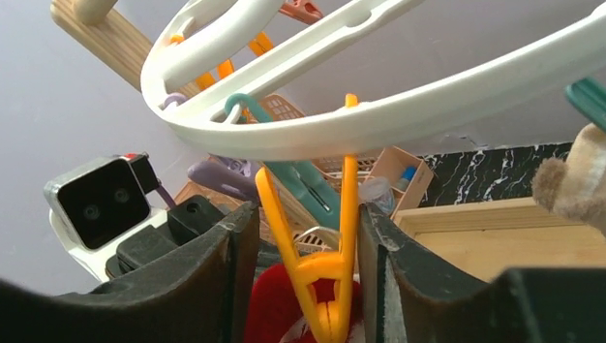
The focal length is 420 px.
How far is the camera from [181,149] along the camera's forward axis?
2.785 ft

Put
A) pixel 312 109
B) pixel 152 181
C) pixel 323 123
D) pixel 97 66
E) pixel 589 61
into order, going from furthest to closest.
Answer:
pixel 312 109, pixel 97 66, pixel 152 181, pixel 323 123, pixel 589 61

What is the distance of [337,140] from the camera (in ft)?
0.42

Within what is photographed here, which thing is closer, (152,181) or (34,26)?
(152,181)

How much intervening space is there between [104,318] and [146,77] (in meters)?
0.21

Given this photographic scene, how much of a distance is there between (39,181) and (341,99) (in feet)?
1.91

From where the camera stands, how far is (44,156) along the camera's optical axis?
71.6 cm

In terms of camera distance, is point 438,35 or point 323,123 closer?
point 323,123

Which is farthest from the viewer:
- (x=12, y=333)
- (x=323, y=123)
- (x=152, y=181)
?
(x=152, y=181)

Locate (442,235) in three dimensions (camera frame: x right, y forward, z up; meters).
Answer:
(0.227, 0.668, -0.104)

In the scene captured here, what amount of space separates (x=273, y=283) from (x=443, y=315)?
0.350 ft

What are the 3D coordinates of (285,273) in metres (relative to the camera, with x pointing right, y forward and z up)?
(-0.006, 0.148, -0.035)

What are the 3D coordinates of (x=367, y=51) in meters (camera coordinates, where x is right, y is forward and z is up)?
(0.119, 0.761, 0.220)

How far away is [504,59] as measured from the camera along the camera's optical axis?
103 millimetres

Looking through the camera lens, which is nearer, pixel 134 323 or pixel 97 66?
pixel 134 323

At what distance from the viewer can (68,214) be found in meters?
0.23

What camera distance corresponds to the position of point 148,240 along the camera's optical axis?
0.22 m

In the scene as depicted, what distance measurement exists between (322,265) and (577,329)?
0.11m

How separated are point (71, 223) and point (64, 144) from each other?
581mm

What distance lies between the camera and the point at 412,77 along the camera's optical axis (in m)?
0.74

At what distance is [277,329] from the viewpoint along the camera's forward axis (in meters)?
0.14

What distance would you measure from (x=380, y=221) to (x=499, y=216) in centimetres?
53.7

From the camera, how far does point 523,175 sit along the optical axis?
2.145 feet
